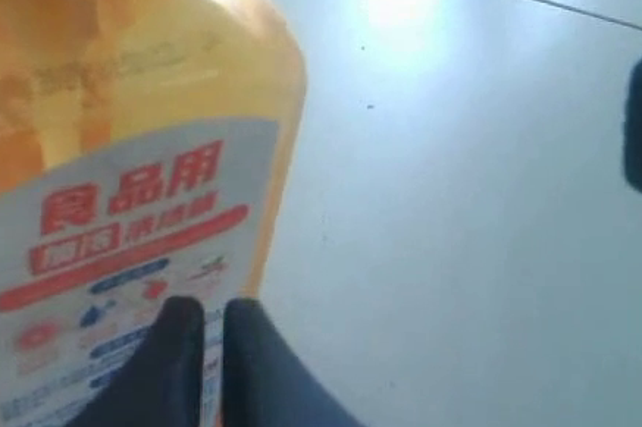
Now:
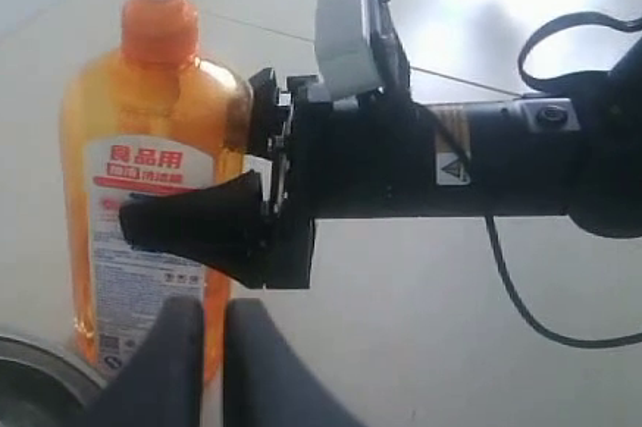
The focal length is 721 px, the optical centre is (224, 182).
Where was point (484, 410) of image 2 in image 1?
out of view
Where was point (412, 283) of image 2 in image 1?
[501, 291]
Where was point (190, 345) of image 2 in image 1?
on the gripper
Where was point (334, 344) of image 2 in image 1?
[405, 401]
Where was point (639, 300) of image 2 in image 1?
out of view
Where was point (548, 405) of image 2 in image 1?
out of view
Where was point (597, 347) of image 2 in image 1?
out of view
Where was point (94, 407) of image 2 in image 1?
on the gripper
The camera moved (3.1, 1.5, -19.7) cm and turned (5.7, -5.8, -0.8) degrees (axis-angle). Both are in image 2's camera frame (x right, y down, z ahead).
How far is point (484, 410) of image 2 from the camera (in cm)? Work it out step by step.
In image 1: out of view, so can't triangulate
Depth ~ 44.9 cm
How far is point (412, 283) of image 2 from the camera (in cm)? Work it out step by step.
In image 1: (501, 291)
Lens distortion: small
Corrected for the turn = (501, 291) rotated by (-5.7, 5.8, 0.8) degrees = (593, 377)
Shift in x = 593 - 412 = 181 px
Pixels from centre = 593 - 224 = 369 px
Depth = (focal length * move right - pixels from centre * move ahead) / shift = (721 * 3.1 - 369 * (-19.7)) / 181 = (2235.1 - (-7269.3)) / 181 = 9504.4 / 181 = 52.5 cm
